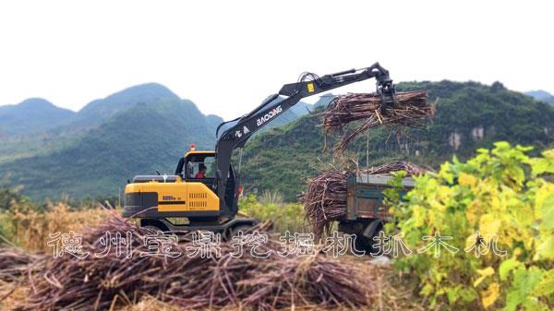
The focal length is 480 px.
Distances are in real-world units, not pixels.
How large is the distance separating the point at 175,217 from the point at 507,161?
6046 mm

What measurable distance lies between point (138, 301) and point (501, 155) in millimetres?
3401

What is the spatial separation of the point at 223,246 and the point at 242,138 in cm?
466

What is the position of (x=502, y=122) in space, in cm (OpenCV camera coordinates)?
(1156, -170, 2434)

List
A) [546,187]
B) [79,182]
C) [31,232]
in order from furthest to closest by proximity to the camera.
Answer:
[79,182] → [31,232] → [546,187]

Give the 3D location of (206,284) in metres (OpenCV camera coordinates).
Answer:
(-0.67, 1.23, 4.51)

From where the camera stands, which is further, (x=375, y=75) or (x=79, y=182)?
(x=79, y=182)

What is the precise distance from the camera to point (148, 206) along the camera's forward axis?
26.8 feet

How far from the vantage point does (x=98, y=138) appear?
2312 inches

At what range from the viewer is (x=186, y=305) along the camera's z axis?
4281mm

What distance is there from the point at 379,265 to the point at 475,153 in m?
1.78

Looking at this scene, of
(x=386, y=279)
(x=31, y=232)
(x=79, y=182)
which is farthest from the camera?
(x=79, y=182)

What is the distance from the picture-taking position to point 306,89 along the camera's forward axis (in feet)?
32.3

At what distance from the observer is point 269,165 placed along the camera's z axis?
16.3 meters

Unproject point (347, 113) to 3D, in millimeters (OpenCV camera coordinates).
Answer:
(1335, -803, 8984)

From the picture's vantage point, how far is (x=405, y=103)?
8.84 meters

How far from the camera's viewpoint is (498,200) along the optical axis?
10.9 ft

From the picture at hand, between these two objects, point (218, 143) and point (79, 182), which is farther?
point (79, 182)

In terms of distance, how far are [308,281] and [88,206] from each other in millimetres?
5908

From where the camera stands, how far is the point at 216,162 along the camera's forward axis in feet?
29.7

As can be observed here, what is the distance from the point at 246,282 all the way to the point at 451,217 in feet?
6.15

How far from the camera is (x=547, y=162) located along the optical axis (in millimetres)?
2674

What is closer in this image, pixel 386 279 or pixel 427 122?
pixel 386 279
